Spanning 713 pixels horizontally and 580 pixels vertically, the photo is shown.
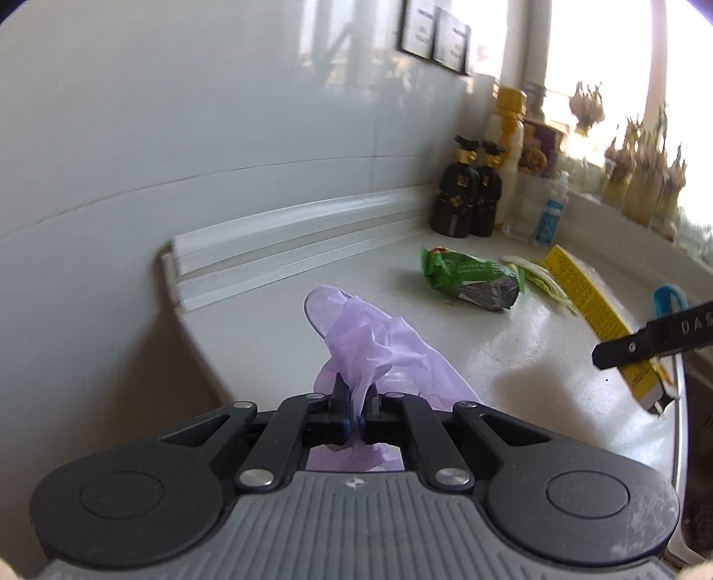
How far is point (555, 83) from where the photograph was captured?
1.467ft

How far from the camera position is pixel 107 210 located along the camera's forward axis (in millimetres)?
182

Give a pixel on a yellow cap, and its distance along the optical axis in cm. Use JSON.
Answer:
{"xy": [511, 100], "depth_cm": 38.7}

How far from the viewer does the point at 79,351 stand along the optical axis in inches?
8.08

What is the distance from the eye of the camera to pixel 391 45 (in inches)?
10.80

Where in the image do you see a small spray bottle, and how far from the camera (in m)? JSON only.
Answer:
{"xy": [553, 214], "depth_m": 0.444}

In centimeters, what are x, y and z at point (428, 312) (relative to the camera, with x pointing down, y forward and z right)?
(0.8, 29.1, 6.5)

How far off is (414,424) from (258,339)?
184 millimetres

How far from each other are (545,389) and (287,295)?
0.234 metres

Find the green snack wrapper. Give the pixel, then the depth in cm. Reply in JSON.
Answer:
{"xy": [472, 279], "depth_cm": 28.7}

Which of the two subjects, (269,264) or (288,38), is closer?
(288,38)

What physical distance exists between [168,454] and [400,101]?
0.396m

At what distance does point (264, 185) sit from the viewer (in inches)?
10.78

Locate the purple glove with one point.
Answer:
(379, 343)

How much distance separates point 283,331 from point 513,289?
0.692 ft

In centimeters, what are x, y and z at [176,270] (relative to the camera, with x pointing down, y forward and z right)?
(-2.7, 23.5, -14.5)

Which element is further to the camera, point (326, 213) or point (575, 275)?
point (326, 213)

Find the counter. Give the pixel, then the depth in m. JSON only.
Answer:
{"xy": [512, 357], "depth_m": 0.252}

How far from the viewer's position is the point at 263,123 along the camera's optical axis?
24.0cm

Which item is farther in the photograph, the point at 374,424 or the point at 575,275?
the point at 575,275

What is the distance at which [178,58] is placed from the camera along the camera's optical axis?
159mm

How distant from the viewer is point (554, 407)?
0.207 metres
